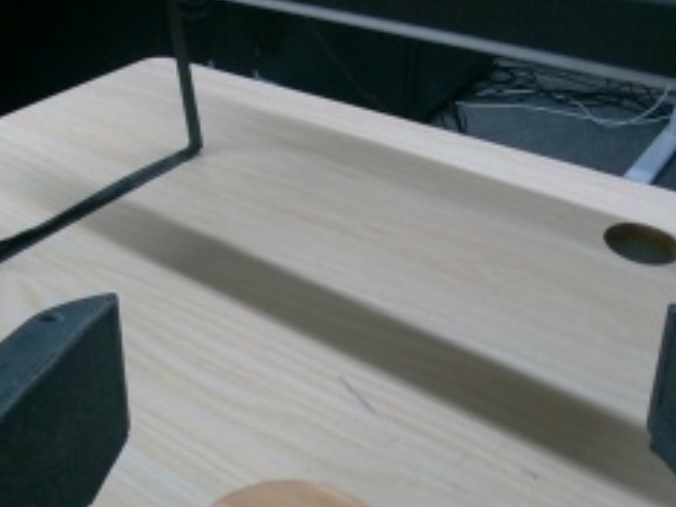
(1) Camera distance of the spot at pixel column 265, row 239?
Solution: 433 mm
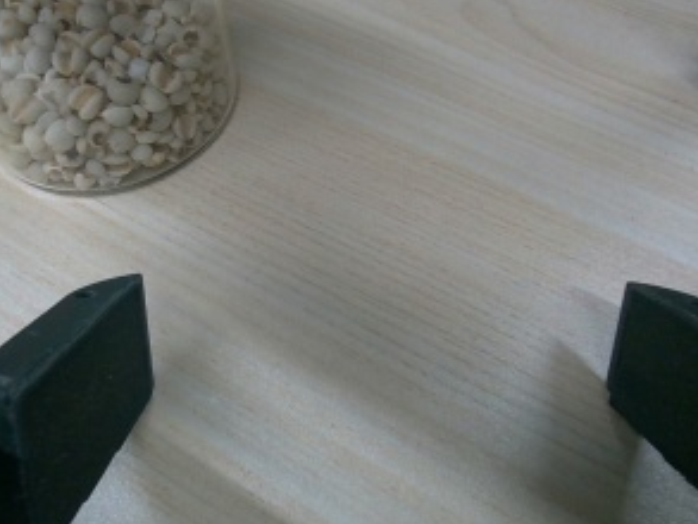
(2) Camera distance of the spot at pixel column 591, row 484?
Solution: 92 mm
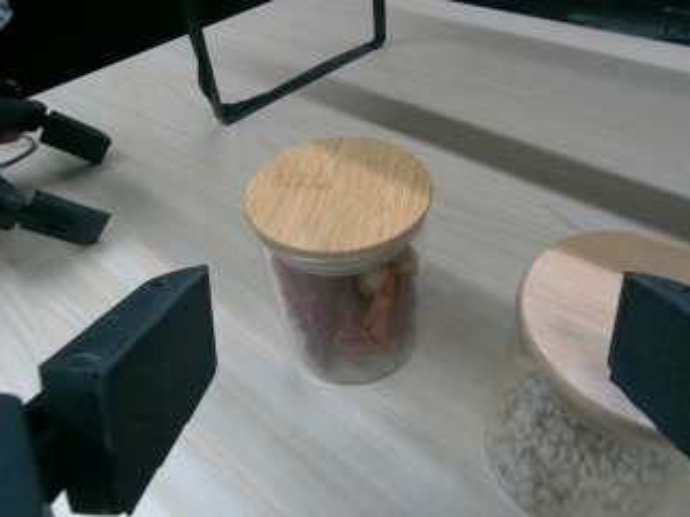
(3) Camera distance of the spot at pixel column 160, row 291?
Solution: 81 mm
